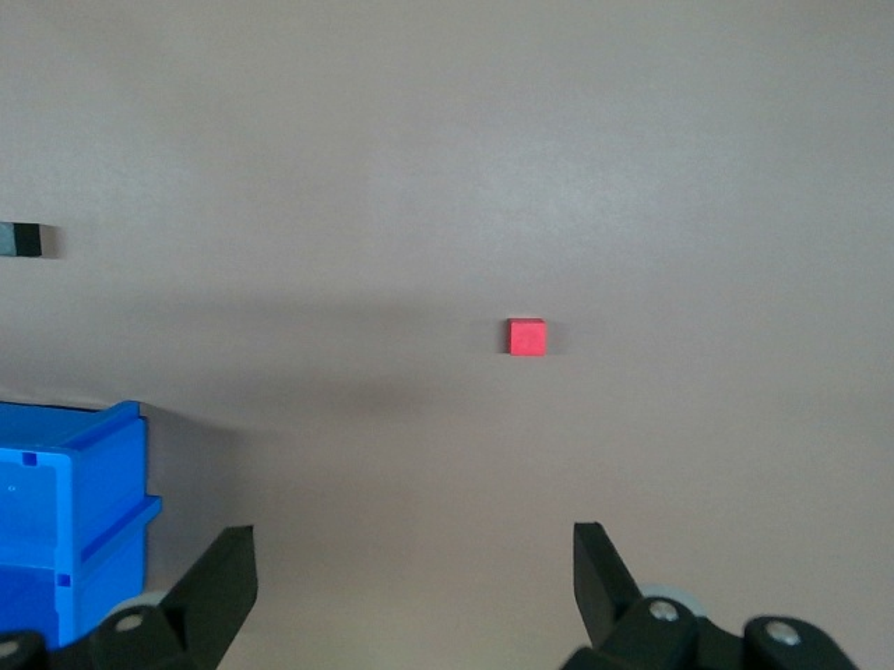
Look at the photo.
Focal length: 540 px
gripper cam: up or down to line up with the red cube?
Move up in the image.
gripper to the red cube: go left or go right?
Right, that's it.
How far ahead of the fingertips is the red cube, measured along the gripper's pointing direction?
15.4 in ahead.
